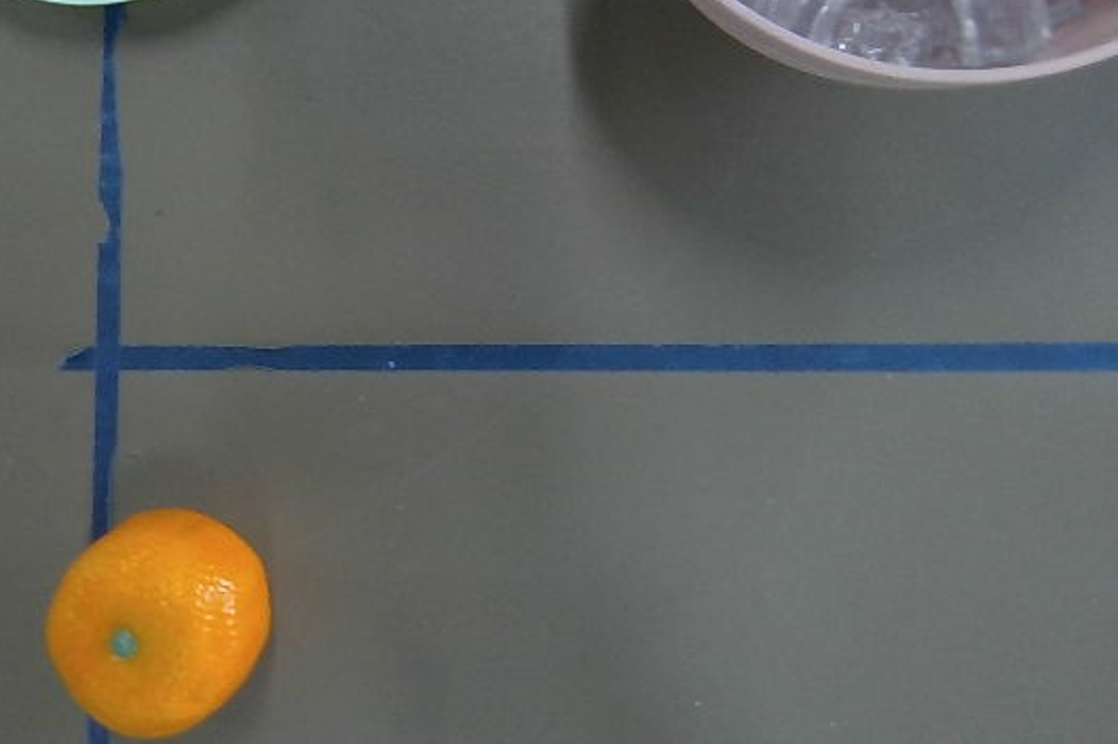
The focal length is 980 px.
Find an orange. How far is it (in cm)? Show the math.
Position in the image: (161, 609)
Endpoints: (87, 549), (232, 693)
Apparent size = sqrt((232 - 87)^2 + (693 - 549)^2) = 204 px
Physical size: about 7.0 cm
Depth = focal length * physical size / apparent size = 980 * 7.0 / 204 = 33.6 cm
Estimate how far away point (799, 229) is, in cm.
36.0
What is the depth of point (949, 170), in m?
0.355
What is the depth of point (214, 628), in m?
0.325
